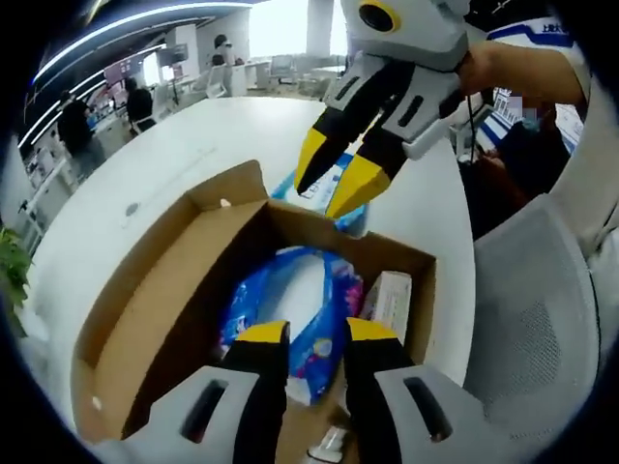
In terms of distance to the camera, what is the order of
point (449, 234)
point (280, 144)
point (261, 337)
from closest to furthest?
point (261, 337) < point (449, 234) < point (280, 144)

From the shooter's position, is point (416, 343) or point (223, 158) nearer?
point (416, 343)

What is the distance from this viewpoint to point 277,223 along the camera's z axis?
0.605 feet

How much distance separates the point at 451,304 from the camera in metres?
0.200

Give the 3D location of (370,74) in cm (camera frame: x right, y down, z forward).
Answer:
(3.9, -11.2, 11.2)

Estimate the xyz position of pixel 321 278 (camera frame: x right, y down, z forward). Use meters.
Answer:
(0.004, 0.042, 0.172)

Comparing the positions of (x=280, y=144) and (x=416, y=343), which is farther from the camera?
(x=280, y=144)

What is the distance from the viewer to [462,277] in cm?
22.5

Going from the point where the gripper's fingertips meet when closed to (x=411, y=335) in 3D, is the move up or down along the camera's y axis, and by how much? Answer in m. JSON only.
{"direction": "down", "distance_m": 0.028}

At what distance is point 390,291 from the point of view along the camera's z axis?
15.0 cm

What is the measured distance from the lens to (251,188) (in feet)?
0.604

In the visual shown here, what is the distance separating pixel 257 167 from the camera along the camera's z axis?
0.567ft

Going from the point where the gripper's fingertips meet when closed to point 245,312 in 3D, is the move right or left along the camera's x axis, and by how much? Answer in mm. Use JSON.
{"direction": "left", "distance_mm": 54}

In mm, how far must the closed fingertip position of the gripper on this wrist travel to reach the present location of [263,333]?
45

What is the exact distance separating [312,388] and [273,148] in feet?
1.380

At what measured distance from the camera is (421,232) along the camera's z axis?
273mm

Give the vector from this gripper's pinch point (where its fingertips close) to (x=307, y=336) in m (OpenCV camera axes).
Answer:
(-0.005, 0.027, 0.009)

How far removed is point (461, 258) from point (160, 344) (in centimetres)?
35.4

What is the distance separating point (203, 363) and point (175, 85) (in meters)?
3.938

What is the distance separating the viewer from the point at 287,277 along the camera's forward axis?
0.568ft

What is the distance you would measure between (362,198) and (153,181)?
45.9 centimetres

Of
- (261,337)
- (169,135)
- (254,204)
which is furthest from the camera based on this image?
(169,135)

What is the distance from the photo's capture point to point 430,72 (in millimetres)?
86

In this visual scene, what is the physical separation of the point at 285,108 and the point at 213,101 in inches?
19.69

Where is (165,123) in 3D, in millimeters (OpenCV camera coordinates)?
(-663, -469, 618)

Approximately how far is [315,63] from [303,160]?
4.567 metres

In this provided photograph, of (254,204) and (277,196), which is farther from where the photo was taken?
(277,196)
